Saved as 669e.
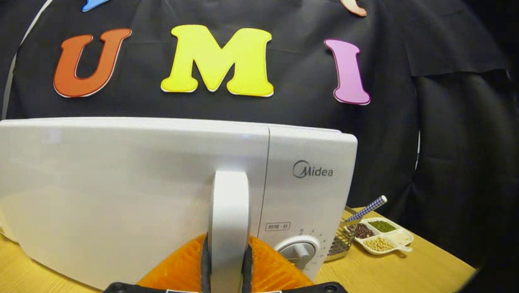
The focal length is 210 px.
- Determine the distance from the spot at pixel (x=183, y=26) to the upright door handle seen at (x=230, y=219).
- Approximately 0.703 m.
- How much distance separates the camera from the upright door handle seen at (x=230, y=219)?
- Its depth is about 0.104 m.
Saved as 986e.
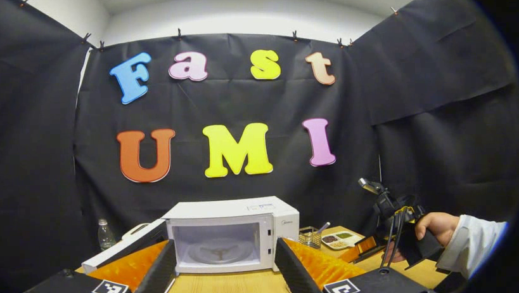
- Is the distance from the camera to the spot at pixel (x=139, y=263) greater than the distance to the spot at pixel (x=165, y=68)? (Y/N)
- N
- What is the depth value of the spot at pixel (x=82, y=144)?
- 0.750 m, roughly.
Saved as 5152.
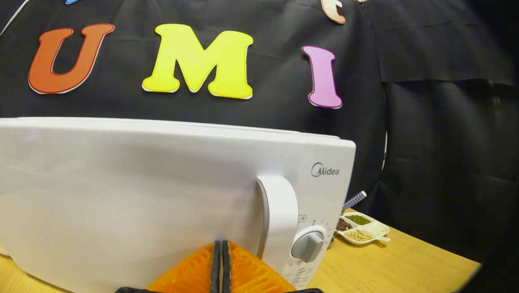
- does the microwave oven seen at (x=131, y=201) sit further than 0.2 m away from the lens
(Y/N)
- N
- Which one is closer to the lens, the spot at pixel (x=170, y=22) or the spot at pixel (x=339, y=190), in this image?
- That would be the spot at pixel (x=339, y=190).
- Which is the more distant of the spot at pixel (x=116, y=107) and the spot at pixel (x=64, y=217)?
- It's the spot at pixel (x=116, y=107).
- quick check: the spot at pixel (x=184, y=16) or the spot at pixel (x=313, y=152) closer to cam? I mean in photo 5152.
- The spot at pixel (x=313, y=152) is the nearer one.
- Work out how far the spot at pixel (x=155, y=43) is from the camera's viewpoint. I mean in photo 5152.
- I'd say 0.492 m.
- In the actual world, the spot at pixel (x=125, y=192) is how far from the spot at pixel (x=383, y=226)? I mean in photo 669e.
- Estimated: 0.498 m.
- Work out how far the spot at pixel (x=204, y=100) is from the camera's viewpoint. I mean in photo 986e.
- Maybe 1.019 m.
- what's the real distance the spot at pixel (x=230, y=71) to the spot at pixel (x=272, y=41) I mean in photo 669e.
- Roughly 0.197 m.
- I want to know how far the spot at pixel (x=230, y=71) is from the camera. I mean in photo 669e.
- 0.569 m.
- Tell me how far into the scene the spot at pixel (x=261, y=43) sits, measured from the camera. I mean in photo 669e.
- Close to 0.589 m.
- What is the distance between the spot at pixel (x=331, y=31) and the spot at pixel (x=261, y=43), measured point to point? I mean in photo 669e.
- Around 0.304 m.
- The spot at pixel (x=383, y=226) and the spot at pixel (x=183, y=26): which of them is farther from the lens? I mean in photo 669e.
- The spot at pixel (x=183, y=26) is farther.
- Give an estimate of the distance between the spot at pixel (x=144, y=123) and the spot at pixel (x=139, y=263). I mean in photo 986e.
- Somewhere around 0.988 m.
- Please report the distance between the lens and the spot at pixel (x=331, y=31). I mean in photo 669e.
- Roughly 0.631 m.
